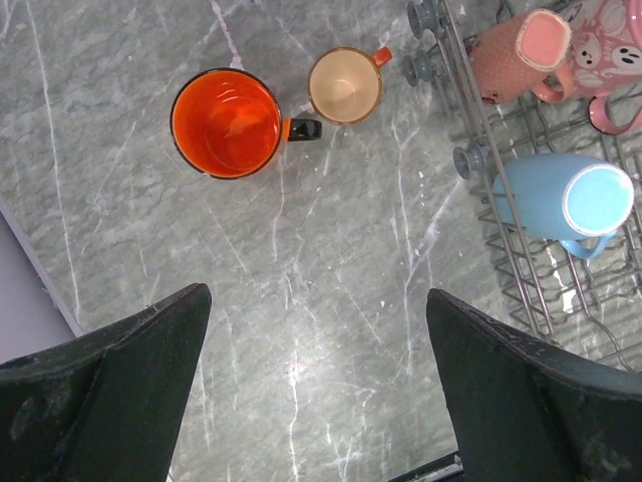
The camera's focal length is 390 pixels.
Cutting the photo along a vertical line between the light blue mug near (574, 198) and the dark handle, which half, right or left, would the dark handle end up in? Answer in JSON. -> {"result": "left"}
Sliding the light blue mug near (574, 198) away from the large orange mug near (228, 126)? Push it right or left, as the camera sees it? Answer in JSON. -> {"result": "right"}
Viewed in portrait after an anticlockwise quarter-turn, does the rack near (576, 303) lie toward the top or bottom? Answer in JSON. -> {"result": "top"}
Which way should the camera turn, right or left, for the rack near (576, 303) to leave the frame before whatever is at the centre of the current view does? Answer in JSON. -> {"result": "left"}
Which side of the small orange mug near (344, 80), right or left from the camera's view, can a gripper come in from sideways with no risk of bumping the large orange mug near (228, 126)? Answer in JSON. -> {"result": "right"}
